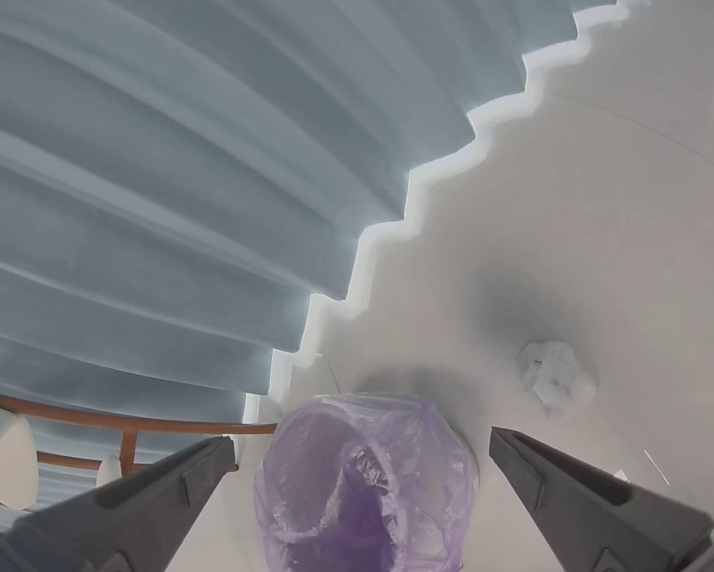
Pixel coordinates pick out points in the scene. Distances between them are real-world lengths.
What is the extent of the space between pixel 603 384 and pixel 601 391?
10 mm

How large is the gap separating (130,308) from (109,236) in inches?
5.80

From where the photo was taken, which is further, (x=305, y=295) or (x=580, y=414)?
(x=305, y=295)

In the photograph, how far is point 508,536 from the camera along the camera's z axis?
28.1 centimetres

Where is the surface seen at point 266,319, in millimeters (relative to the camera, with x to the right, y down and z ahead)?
(-220, 78, 658)

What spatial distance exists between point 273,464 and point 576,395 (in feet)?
1.26

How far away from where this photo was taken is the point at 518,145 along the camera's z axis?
48.7cm

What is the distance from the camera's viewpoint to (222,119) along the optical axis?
15.25 inches

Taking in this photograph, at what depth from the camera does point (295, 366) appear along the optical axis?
69.5 centimetres

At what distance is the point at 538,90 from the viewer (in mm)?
487

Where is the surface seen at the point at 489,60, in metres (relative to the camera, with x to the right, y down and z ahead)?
(0.257, -0.452, 0.437)

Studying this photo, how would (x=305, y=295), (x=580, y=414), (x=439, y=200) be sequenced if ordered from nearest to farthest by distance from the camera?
(x=580, y=414) < (x=439, y=200) < (x=305, y=295)

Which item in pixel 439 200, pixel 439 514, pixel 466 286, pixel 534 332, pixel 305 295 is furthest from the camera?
pixel 305 295

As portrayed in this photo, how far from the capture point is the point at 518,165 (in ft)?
1.55

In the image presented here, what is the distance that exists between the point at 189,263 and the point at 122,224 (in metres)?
0.15

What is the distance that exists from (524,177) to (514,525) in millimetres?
582

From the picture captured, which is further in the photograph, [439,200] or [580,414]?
[439,200]

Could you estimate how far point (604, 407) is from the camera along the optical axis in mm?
268

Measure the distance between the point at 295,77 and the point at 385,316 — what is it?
18.40 inches

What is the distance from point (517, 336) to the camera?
0.39m

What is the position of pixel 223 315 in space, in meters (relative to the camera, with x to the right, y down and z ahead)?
(-0.298, 0.064, 0.590)

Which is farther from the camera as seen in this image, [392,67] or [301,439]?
[392,67]

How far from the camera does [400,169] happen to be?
2.006 ft
